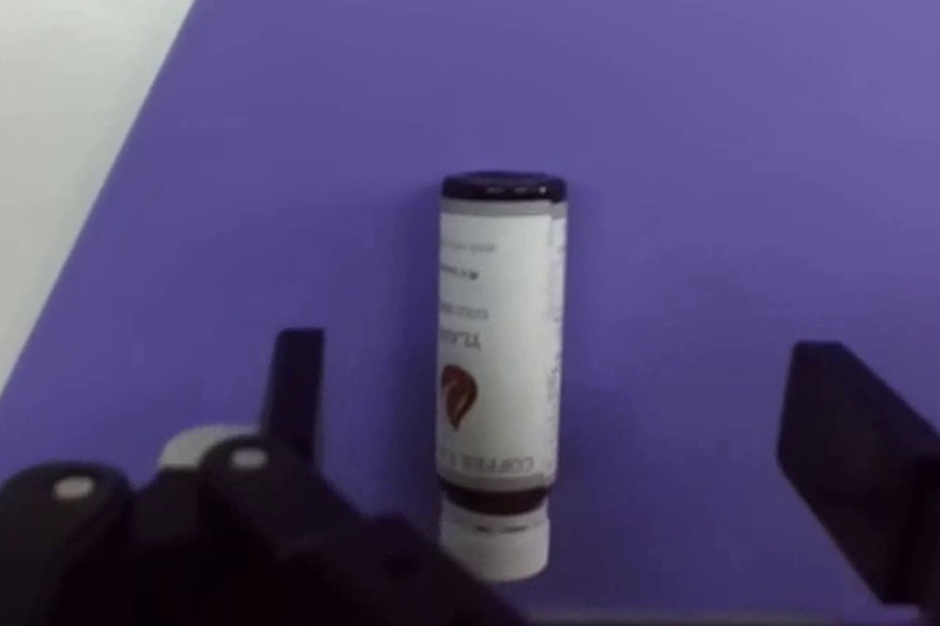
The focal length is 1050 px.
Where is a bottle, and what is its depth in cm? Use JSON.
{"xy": [499, 341], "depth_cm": 19.6}
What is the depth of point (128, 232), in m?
0.221
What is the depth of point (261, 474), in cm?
11.7
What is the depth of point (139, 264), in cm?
22.2
